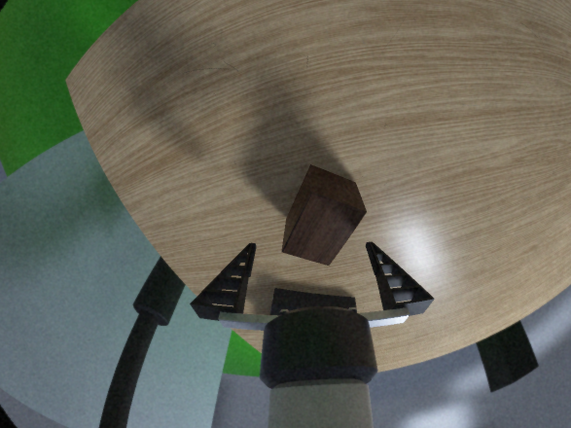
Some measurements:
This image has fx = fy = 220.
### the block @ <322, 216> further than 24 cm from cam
no

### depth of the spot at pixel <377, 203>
19.7 cm

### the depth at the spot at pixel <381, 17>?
10.3 cm

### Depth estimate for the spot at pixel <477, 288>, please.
27.5 cm

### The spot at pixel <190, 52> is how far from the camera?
13.0 cm

